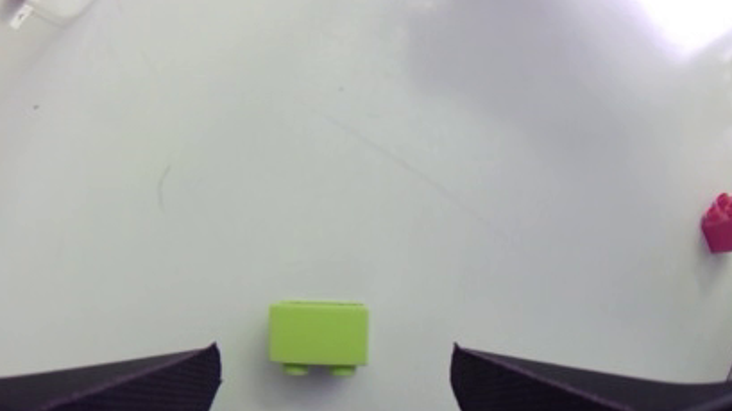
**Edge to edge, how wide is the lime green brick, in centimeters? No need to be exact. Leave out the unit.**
2

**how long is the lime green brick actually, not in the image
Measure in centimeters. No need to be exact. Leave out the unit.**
3

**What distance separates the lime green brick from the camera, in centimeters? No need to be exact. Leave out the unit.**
13

